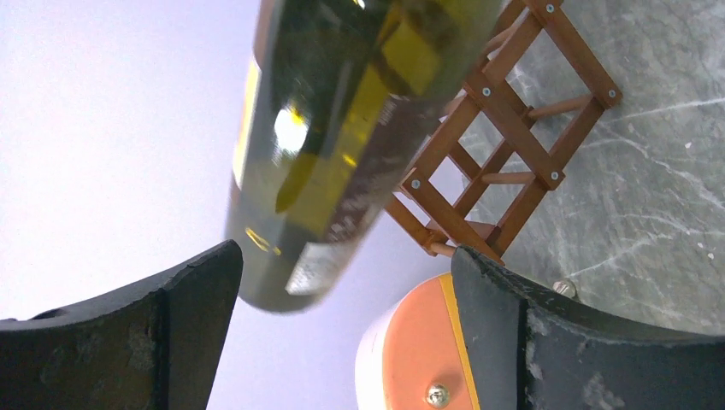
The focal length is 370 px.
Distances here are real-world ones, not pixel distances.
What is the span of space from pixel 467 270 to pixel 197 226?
20.06 inches

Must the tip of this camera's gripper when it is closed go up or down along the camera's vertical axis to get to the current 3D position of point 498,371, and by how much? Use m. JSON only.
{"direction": "down", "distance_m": 0.027}

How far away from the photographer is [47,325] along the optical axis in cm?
6.4

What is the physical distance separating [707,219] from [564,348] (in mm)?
340

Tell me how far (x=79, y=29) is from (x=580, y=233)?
739 millimetres

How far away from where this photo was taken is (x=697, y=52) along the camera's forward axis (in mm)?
298

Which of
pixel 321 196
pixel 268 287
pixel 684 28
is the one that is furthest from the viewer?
pixel 684 28

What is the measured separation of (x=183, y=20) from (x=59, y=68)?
19.7 centimetres

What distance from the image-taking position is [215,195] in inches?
22.45

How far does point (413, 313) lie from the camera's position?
0.370 m

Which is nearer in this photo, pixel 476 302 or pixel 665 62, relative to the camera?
pixel 476 302

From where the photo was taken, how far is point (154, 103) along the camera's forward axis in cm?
56.1

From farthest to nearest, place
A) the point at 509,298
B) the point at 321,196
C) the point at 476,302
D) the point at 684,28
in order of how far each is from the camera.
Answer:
the point at 684,28 → the point at 321,196 → the point at 476,302 → the point at 509,298

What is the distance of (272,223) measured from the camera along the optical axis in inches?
6.40

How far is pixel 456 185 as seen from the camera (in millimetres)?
668

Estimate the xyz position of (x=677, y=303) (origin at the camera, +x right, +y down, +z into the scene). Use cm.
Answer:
(28.3, 8.6, 32.7)

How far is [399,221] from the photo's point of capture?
436mm

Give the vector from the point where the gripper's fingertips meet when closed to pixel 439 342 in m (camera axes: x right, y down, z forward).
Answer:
(0.083, 0.116, 0.212)

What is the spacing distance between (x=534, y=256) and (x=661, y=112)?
0.759 ft

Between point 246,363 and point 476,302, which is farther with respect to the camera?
point 246,363

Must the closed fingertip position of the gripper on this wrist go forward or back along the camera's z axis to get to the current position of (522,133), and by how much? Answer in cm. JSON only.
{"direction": "forward", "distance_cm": 18.6}

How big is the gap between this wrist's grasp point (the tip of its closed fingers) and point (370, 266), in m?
0.452

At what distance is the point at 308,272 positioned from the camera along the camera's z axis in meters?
0.183

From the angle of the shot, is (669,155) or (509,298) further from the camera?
(669,155)

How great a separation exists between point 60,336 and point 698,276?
41.8 cm

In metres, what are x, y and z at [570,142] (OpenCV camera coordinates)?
(0.204, -0.064, 0.357)

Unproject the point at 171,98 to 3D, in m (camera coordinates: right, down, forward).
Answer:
(-0.298, -0.171, 0.575)
